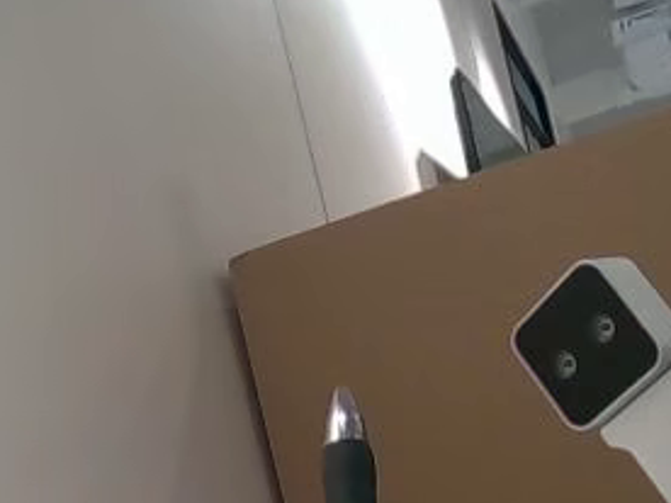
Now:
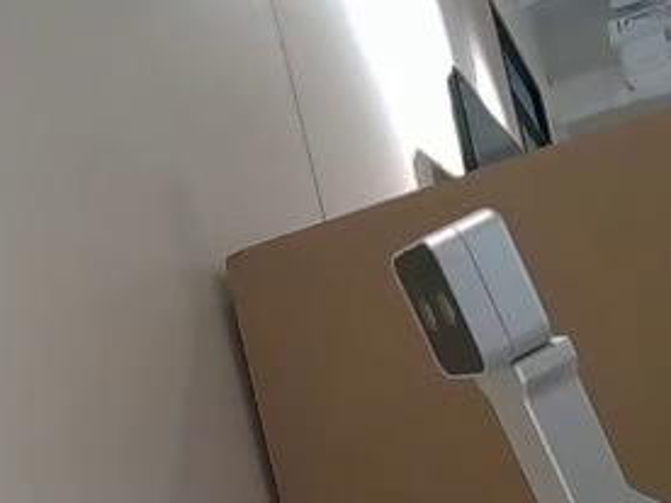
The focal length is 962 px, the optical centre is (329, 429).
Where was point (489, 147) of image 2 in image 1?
[493, 148]
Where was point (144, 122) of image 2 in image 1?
[148, 124]
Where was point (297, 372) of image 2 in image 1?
[301, 373]
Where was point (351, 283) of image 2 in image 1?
[354, 284]
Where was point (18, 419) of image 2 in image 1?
[23, 420]
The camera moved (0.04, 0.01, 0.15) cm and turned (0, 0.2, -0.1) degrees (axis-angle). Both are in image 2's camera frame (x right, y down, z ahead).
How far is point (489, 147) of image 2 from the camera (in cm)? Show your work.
Match in image 1: (493, 148)
Lens distortion: small
With the camera's turn undone = (493, 148) rotated by (0, -0.2, 0.1) degrees = (490, 148)
Parallax in x = 490 - 489 = 1 px, too small to triangulate
Depth by eye ≈ 251.7 cm
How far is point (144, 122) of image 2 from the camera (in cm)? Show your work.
Match in image 1: (148, 124)
Lens distortion: small
With the camera's turn undone = (148, 124) rotated by (0, -0.2, 0.1) degrees = (145, 123)
Parallax in x = 145 - 144 = 1 px, too small to triangulate
Depth by eye ≈ 93.2 cm
